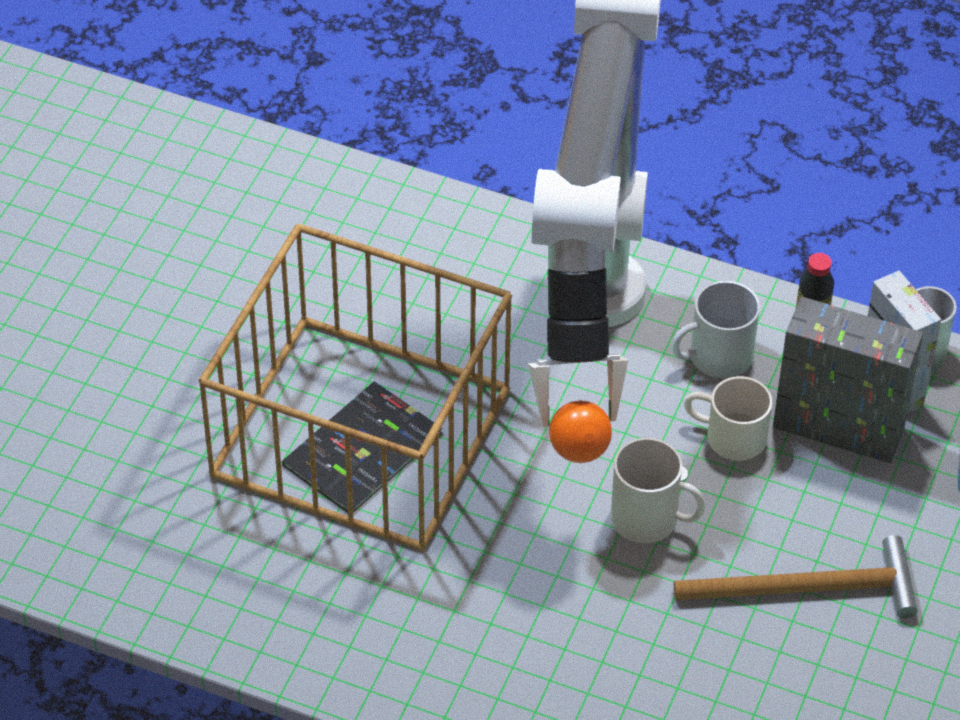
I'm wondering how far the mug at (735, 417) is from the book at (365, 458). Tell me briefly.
About 0.50 m.
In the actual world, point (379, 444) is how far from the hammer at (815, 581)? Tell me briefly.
0.58 m
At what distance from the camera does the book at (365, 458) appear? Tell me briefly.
Roughly 3.73 m.
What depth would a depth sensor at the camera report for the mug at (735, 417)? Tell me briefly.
Roughly 3.78 m from the viewpoint.
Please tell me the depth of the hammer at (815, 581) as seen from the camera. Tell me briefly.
Around 3.59 m.
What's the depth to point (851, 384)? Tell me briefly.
Depth: 3.65 m.
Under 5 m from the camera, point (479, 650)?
Yes
